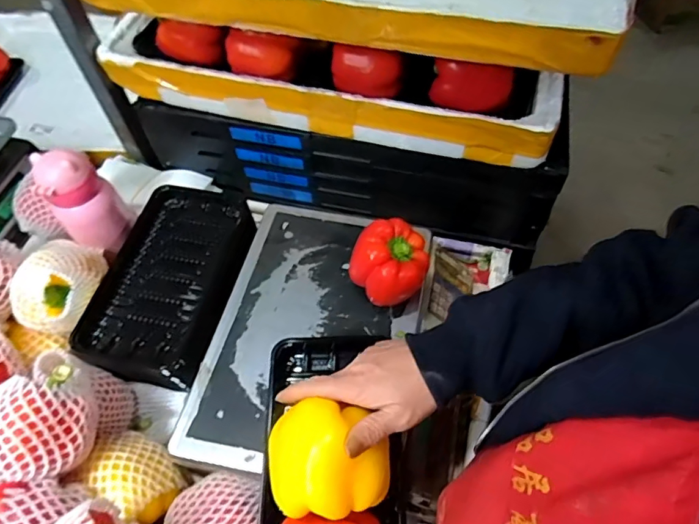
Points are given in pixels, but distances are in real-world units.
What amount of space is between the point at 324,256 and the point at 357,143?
0.496 ft

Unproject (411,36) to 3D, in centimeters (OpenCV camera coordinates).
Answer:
(6.2, -22.3, 47.0)

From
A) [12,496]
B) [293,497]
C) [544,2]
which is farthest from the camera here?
[544,2]

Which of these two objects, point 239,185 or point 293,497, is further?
point 239,185

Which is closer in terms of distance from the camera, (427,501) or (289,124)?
(427,501)

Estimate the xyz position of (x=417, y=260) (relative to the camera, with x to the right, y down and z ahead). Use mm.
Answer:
(76, -2, 525)

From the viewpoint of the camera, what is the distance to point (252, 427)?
502mm

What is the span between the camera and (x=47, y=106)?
1.041 m

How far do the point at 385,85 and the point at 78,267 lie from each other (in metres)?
0.412

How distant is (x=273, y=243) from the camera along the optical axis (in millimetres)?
623

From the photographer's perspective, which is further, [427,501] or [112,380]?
[112,380]

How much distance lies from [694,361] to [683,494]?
0.063m

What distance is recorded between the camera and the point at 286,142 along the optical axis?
2.145 feet

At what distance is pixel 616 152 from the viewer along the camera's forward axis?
74.61 inches

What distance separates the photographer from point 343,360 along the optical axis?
0.516m

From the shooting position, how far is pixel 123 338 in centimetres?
57.0

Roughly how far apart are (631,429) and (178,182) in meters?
0.707

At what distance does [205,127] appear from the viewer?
0.671 m

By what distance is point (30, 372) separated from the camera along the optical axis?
0.555 meters

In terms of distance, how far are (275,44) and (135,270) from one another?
0.328m

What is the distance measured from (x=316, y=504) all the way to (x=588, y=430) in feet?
0.709

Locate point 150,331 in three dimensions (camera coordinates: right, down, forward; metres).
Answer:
(-0.229, 0.081, 0.575)

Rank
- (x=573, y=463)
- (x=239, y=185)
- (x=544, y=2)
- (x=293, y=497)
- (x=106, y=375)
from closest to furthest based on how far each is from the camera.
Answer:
(x=573, y=463) < (x=293, y=497) < (x=544, y=2) < (x=106, y=375) < (x=239, y=185)
